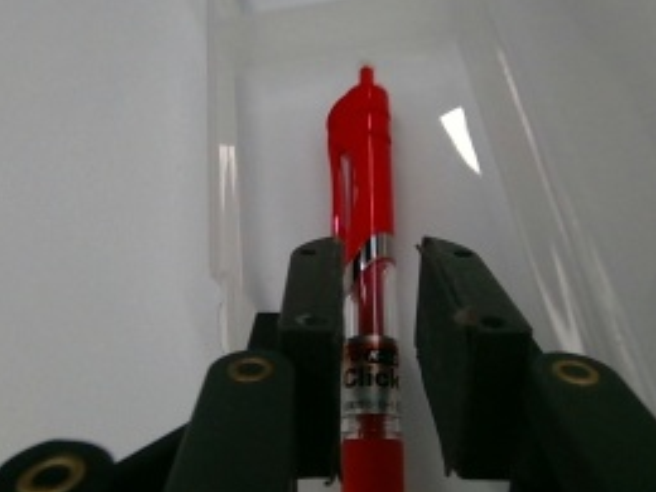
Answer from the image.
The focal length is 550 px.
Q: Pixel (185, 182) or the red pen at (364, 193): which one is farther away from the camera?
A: pixel (185, 182)
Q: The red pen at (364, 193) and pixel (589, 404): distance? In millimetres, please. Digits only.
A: 58
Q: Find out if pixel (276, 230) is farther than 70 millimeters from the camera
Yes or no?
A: Yes
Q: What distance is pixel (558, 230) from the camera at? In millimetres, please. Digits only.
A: 129
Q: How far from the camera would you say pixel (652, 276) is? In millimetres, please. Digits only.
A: 122
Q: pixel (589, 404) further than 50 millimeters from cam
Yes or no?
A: Yes
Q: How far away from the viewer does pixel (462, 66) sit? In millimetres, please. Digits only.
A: 155
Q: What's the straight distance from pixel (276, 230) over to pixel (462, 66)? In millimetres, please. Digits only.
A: 72
